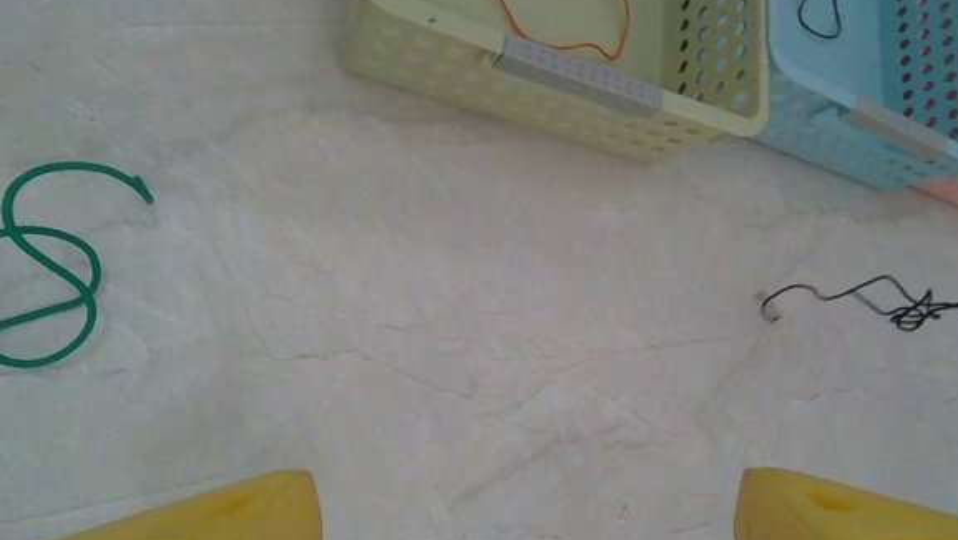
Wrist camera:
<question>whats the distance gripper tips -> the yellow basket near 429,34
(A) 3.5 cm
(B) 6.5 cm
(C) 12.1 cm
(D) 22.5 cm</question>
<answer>D</answer>
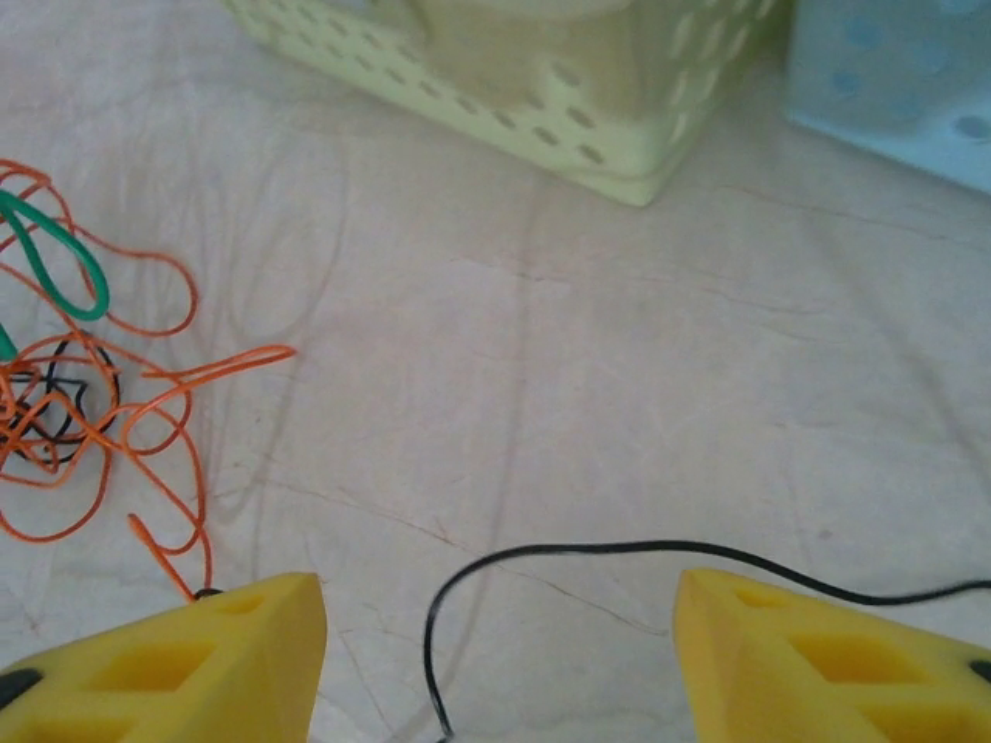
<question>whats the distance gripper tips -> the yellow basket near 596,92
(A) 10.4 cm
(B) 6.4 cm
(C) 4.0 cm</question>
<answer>A</answer>
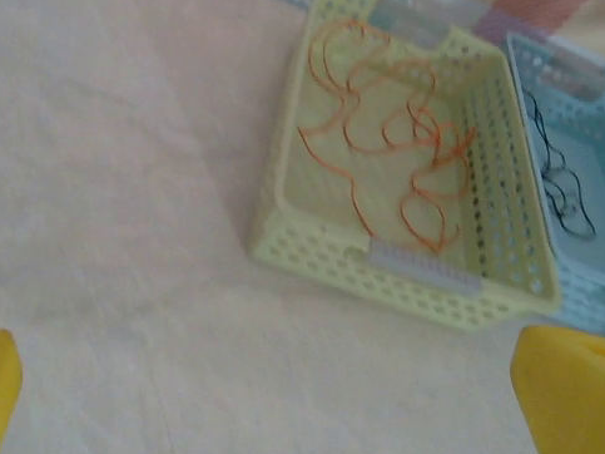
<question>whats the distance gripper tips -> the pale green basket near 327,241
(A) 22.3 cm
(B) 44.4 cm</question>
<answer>A</answer>
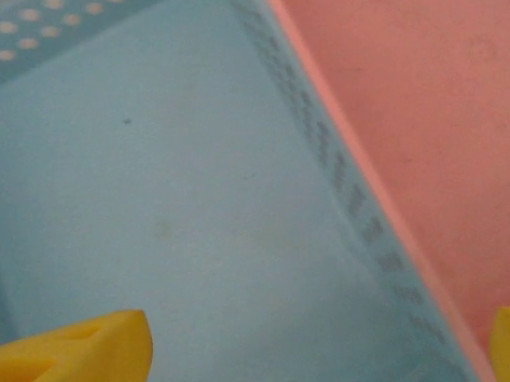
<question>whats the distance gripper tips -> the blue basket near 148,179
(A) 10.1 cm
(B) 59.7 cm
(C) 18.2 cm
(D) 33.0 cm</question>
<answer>C</answer>
